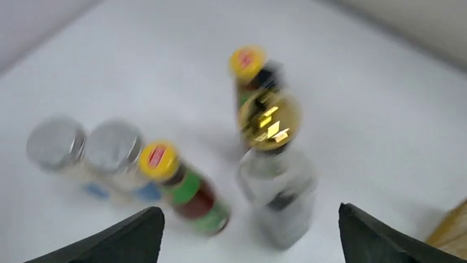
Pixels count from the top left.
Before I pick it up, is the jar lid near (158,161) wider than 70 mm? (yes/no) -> No
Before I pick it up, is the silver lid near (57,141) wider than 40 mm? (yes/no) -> Yes
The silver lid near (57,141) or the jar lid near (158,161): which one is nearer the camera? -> Pretty sure it's the jar lid.
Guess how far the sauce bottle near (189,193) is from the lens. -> The camera is 307 mm from the sauce bottle near (189,193).
